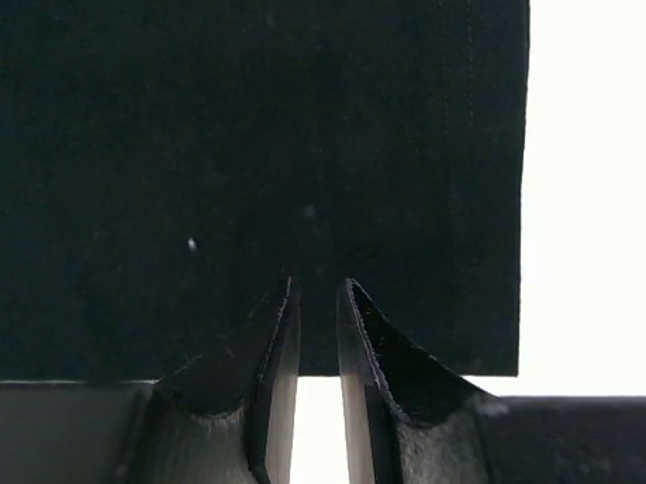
Query: Distance, the surface at (255,224) to the surface at (614,383)? Spell it out.
Result: five inches
Query: Is the surface at (614,383) nearer the camera than the surface at (566,73) is? Yes or no?
Result: no
Query: The surface at (324,387): more than 10 inches from the lens or not? Yes or no?
Result: no
